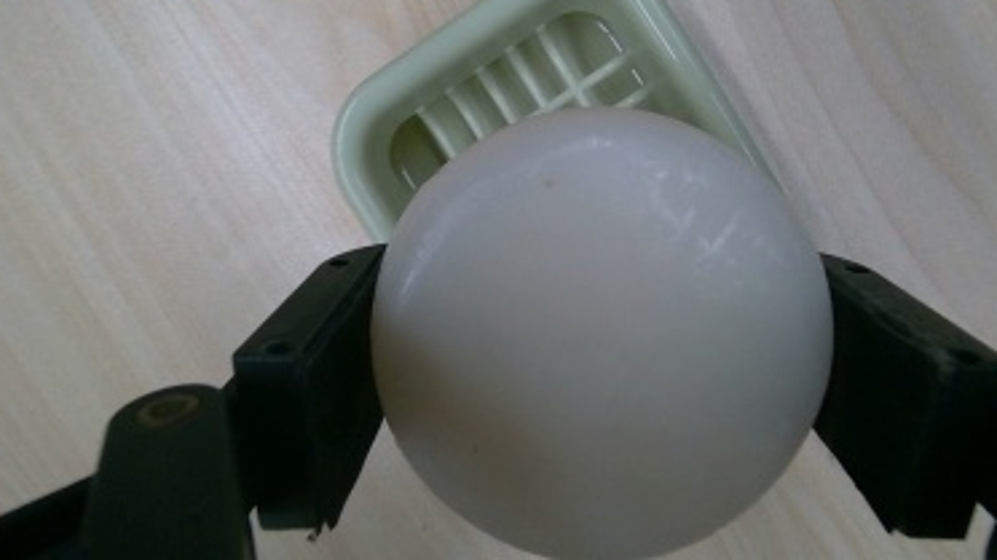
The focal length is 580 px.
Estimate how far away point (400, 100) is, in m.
0.131
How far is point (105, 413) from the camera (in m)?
0.179
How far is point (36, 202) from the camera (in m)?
0.172
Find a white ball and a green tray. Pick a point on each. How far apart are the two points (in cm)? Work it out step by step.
White ball: pixel (599, 333), depth ≈ 7.3 cm
Green tray: pixel (365, 137), depth ≈ 13.2 cm
Difference across the image ≈ 5.7 cm
Depth difference = 13.2 − 7.3 = 5.9 cm
Straight-line distance = √(difference across the image² + depth difference²) = √(5.7² + 5.9²) = 8.2 cm
